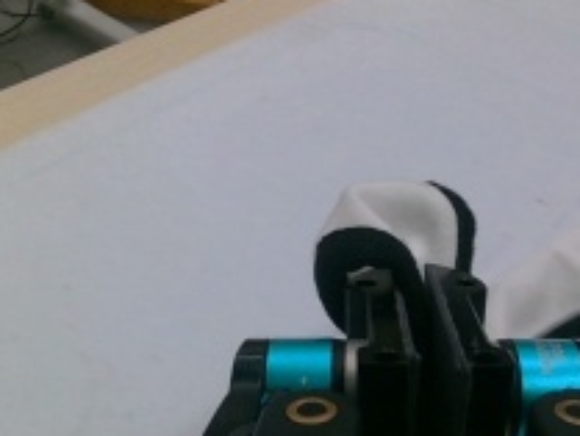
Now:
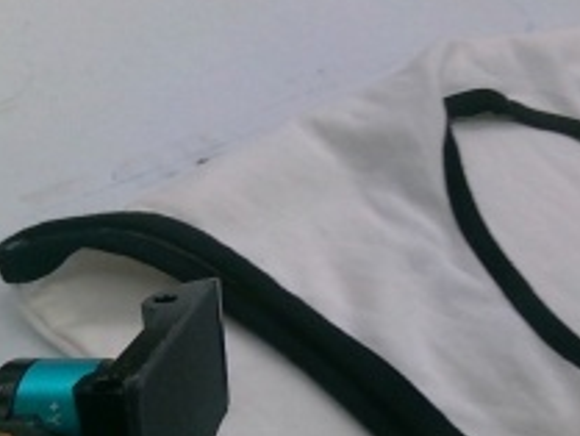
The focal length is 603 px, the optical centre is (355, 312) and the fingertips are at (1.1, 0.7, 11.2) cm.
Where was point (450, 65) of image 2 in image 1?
[571, 274]
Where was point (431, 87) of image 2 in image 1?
[560, 308]
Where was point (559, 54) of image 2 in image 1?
out of view
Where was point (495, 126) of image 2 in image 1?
out of view
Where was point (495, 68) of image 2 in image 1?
out of view
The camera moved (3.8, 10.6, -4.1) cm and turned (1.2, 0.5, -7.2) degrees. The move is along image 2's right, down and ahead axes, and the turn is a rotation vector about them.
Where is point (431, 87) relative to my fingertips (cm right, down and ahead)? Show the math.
Match in image 1: (560, 308)
Lens distortion: small
Without the rotation = (560, 308) rotated by (-1.2, -0.5, 7.2) degrees = (552, 346)
Parallax in y = 346 - 87 = 259 px
Pixels from centre = 346 - 312 = 34 px
Depth = (focal length * move down - pixels from centre * move ahead) / parallax = (603 * 10.6 - 34 * (-4.1)) / 259 = (6391.8 - (-139.4)) / 259 = 6531.2 / 259 = 25.2 cm
Right of the camera = (x - centre x) * depth / focal length = (431 - 355) * 25.2 / 603 = 3.2 cm
Down from the camera = (y - centre y) * depth / focal length = (87 - 312) * 25.2 / 603 = -9.4 cm
Offset = (right, down, depth) - fingertips = (3.2, -9.4, 25.2) - (1.1, 0.7, 11.2) = (2.1, -10.1, 14.0) cm
Between the fingers? no
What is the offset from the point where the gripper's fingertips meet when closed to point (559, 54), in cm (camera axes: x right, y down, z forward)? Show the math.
Match in image 1: out of view, so can't triangulate
Depth ~ 29.5 cm
Right of the camera = (x - centre x) * depth / focal length = (559 - 355) * 29.5 / 603 = 10.0 cm
Down from the camera = (y - centre y) * depth / focal length = (54 - 312) * 29.5 / 603 = -12.6 cm
Offset = (right, down, depth) - fingertips = (10.0, -12.6, 29.5) - (1.1, 0.7, 11.2) = (8.9, -13.3, 18.3) cm
Between the fingers? no
